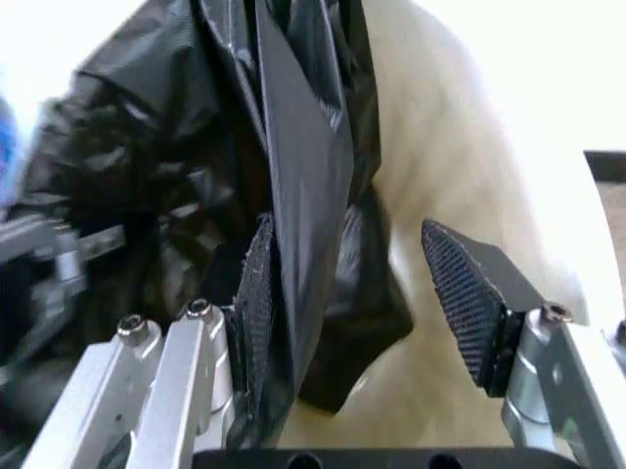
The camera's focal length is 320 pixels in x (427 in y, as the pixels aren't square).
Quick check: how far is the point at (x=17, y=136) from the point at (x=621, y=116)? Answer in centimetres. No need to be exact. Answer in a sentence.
A string stretched from the point at (x=17, y=136) to the point at (x=621, y=116) would measure 91 cm.
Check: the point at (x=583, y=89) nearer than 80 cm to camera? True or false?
true
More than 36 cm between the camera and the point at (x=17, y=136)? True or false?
true
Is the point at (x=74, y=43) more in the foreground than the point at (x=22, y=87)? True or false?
true
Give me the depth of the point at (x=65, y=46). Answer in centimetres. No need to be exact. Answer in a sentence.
The distance from the camera to the point at (x=65, y=46) comes out to 49 cm.
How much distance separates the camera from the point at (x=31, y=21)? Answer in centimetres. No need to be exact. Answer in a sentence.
The z-distance from the camera to the point at (x=31, y=21) is 46 cm.
